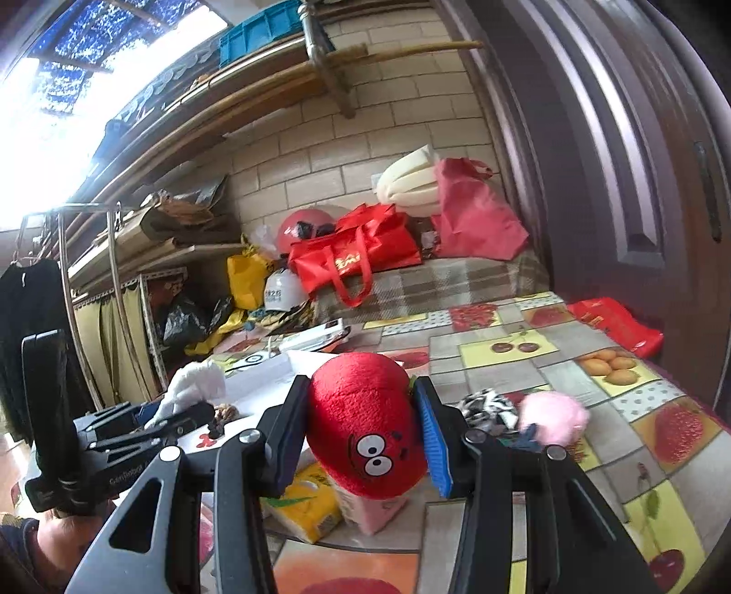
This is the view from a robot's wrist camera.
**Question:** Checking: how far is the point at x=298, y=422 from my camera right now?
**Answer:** The depth is 9cm.

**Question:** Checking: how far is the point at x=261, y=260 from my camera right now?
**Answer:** The depth is 107cm.

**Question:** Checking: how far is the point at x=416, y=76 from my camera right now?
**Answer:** The depth is 95cm.

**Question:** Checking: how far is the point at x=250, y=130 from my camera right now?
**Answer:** The depth is 114cm.

